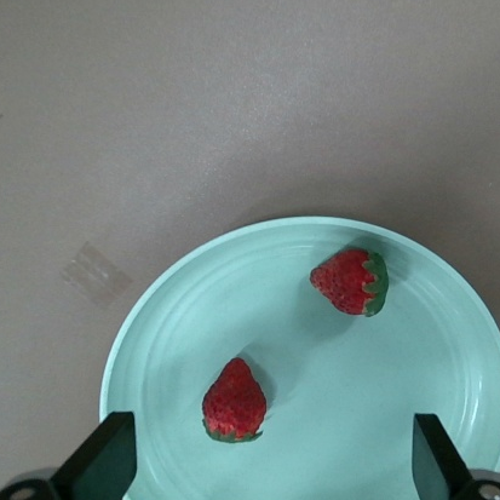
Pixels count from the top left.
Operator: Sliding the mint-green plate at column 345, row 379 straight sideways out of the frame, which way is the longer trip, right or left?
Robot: left
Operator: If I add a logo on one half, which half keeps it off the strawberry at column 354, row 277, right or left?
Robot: left
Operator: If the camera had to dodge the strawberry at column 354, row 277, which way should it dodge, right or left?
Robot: left
